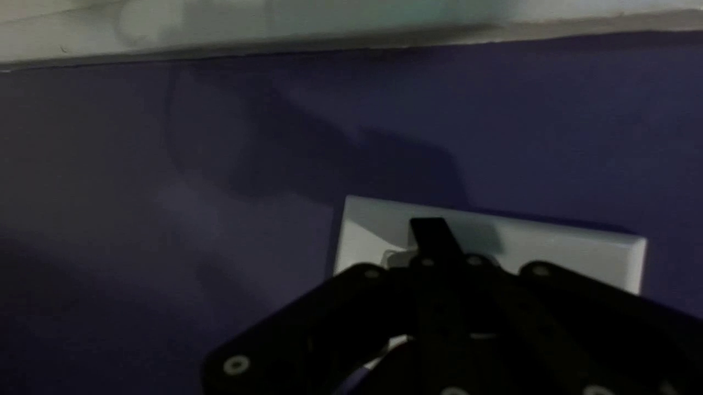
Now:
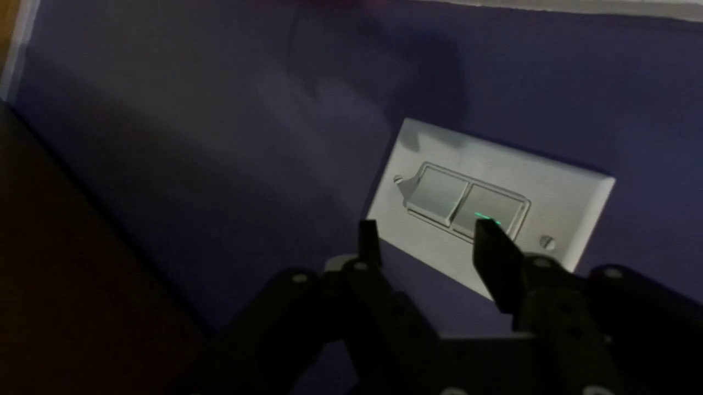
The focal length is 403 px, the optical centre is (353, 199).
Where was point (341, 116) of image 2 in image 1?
[262, 206]
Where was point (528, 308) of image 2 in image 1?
on the gripper
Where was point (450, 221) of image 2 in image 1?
hidden
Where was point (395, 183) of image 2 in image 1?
hidden
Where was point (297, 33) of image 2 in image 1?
[184, 111]
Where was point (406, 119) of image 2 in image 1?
[348, 197]
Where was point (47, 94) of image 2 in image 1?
out of view
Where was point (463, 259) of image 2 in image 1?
hidden
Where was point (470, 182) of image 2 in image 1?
hidden
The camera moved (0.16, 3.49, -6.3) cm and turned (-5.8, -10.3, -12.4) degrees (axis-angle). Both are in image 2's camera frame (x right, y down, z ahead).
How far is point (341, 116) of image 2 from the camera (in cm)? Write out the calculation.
Match in image 1: (262, 206)
Lens distortion: small
Corrected for the turn = (262, 206) rotated by (5.8, 10.3, 12.4) degrees = (340, 154)
Parallax in y = 154 - 116 = 38 px
Pixels from centre = 154 - 199 = -45 px
Depth = (focal length * move down - pixels from centre * move ahead) / parallax = (403 * 3.49 - (-45) * (-6.3)) / 38 = (1406.47 - 283.5) / 38 = 1122.97 / 38 = 29.6 cm
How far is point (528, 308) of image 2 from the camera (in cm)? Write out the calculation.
Match in image 1: it moves with the camera, so can't triangulate
Depth by eye: about 10.7 cm
